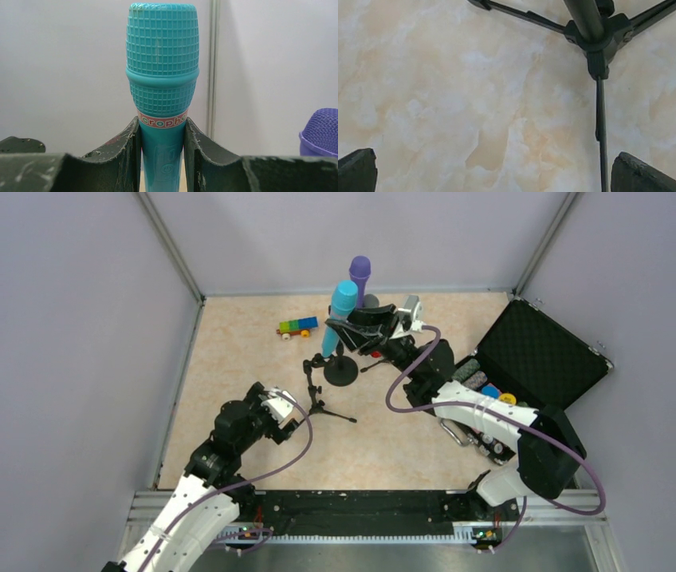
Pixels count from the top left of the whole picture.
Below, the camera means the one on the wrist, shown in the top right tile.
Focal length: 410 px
> I'm wondering how far the marbled tabletop at (413, 120) is from the surface at (498, 22). Measure in millimetres.
107
> I'm wondering how far the tripod stand at (596, 35) is from the surface at (675, 49). Measure in millimetres.
70
> I'm wondering how far the surface at (668, 70) is from the surface at (605, 134). Measure in millimetres.
61
> I'm wondering how far the surface at (540, 135) is from the surface at (652, 40). Measure in millimetres.
102
> Tell me: the surface at (498, 22) or the tripod stand at (596, 35), which is nearer the camera?
tripod stand at (596, 35)
